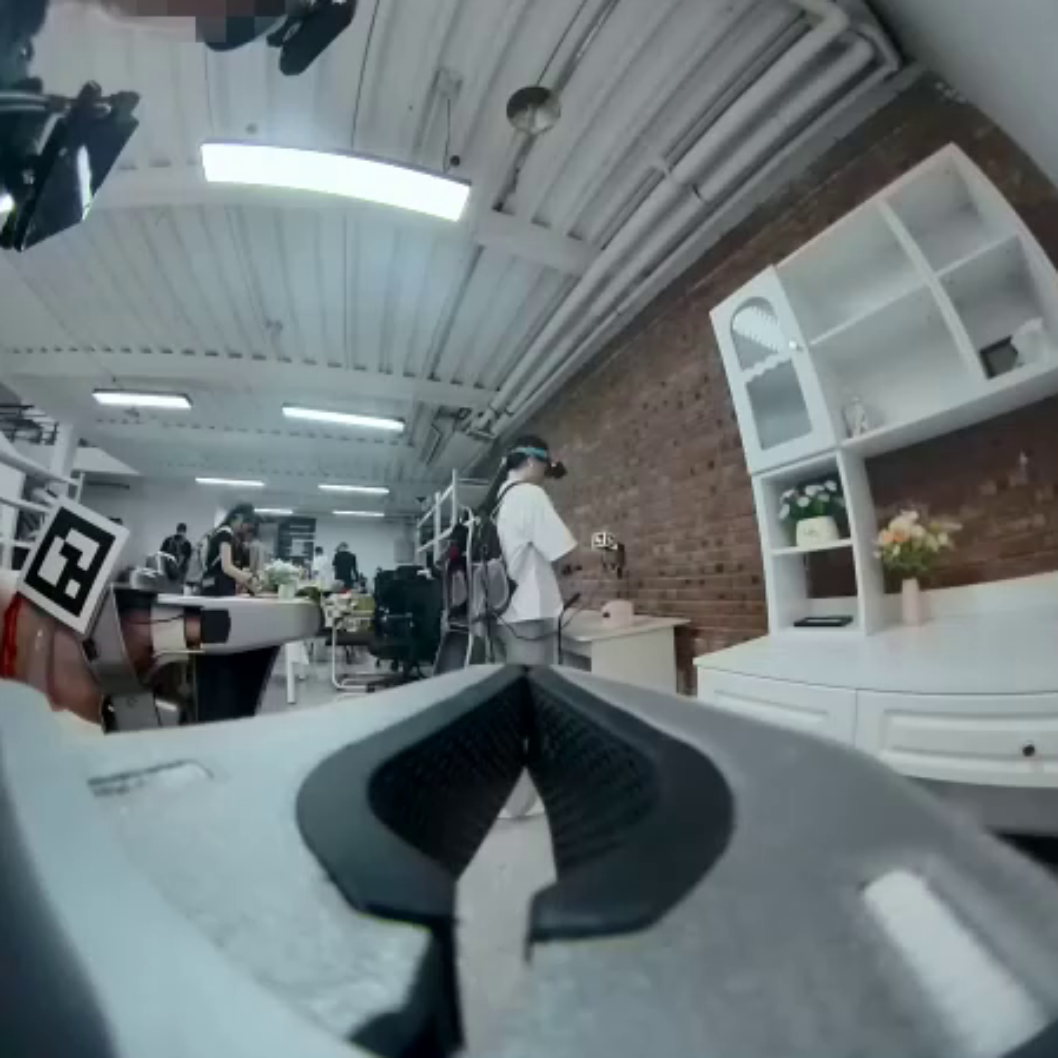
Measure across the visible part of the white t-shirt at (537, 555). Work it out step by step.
Real size: about 49.5 cm
Edge pixels: (532, 485), (542, 619)
Apparent size = sqrt((542 - 532)^2 + (619 - 485)^2) = 134 px
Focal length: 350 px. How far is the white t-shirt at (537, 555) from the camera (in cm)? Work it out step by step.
Depth = focal length * real size / apparent size = 350 * 49.5 / 134 = 129.3 cm
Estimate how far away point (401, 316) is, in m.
2.482
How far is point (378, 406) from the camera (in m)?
3.560
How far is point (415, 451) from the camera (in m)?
4.287
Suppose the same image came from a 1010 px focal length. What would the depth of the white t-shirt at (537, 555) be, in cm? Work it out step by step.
Depth = focal length * real size / apparent size = 1010 * 49.5 / 134 = 373.1 cm
